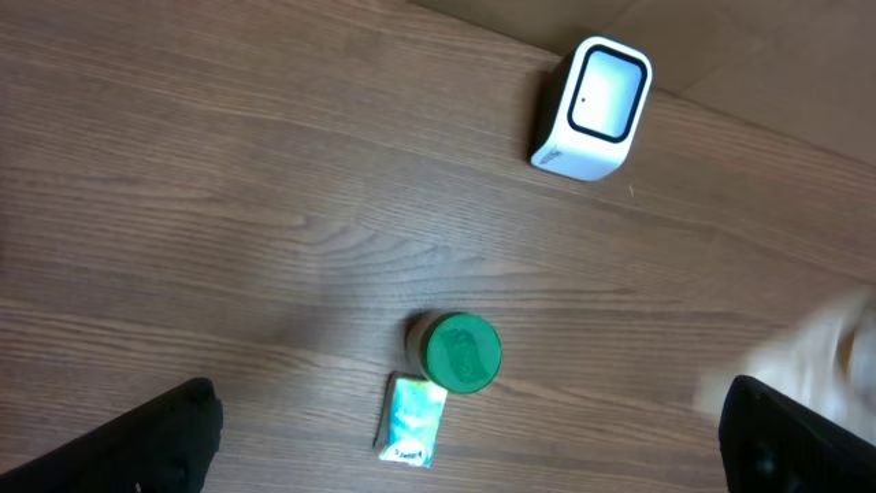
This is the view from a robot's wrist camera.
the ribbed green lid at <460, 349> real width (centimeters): 6.8
